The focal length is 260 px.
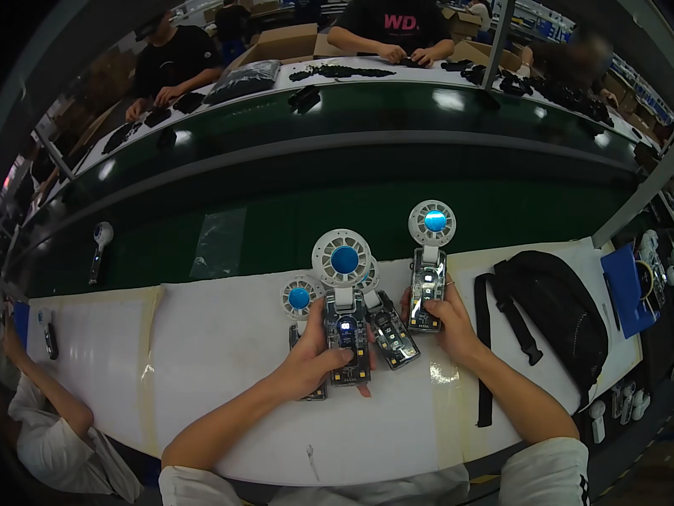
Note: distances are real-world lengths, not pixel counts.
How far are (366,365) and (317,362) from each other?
0.056 metres

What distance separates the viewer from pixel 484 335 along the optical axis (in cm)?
32.9

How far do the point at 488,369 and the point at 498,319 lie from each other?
10.3 cm

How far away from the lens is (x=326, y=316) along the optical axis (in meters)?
0.269

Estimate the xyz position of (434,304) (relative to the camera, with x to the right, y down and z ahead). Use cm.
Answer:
(11.4, 6.0, 28.6)

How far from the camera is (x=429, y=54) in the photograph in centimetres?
78.4

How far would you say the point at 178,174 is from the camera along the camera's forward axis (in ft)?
2.111

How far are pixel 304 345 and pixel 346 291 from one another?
7.3 cm

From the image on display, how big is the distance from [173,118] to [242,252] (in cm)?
77.0

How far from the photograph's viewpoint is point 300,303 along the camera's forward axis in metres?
0.325

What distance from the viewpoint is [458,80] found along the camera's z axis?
0.760 m

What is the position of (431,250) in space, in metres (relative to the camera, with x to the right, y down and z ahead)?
(0.121, -0.003, 0.319)

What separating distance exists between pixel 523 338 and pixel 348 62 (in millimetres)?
1098

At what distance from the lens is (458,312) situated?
279mm

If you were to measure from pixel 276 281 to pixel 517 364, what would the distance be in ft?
1.327

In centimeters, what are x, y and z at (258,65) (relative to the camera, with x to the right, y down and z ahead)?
(-32.2, -72.9, 78.6)

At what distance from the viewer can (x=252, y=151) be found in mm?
694

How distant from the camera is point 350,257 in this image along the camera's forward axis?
256 mm
